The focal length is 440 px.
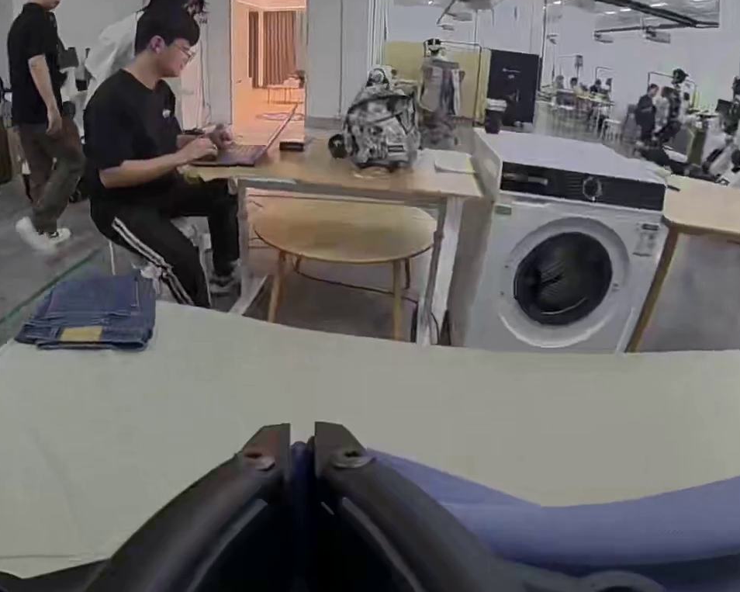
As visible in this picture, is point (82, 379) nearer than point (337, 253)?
Yes

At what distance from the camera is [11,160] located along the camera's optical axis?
322.7 centimetres

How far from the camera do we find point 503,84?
679.6 cm

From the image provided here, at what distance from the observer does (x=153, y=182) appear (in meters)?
1.390

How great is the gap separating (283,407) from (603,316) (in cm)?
122.5

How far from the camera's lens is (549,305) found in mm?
1485

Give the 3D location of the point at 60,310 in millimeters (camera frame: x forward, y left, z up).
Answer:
(753, 623, -49)

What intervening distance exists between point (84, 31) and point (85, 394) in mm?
5305

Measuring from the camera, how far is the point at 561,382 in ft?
2.714

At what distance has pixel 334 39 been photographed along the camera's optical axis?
207.26 inches

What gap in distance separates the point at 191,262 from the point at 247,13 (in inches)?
238.34

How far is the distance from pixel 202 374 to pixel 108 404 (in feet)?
0.571

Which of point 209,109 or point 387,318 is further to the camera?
point 209,109

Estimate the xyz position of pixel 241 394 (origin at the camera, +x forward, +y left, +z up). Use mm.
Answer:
(713, 210, -170)

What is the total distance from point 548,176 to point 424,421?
2.819 feet

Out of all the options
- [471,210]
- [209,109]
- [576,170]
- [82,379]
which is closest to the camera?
[82,379]

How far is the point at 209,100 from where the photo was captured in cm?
566.1

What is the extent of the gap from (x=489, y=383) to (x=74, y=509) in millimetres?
709

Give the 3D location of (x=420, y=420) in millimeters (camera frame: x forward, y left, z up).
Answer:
(719, -86, -207)

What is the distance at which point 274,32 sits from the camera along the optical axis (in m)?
5.719

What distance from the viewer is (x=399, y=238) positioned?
1.690 metres

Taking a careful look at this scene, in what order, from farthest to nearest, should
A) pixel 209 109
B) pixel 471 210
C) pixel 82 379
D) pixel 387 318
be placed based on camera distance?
pixel 209 109 → pixel 387 318 → pixel 471 210 → pixel 82 379

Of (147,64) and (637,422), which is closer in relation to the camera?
(637,422)
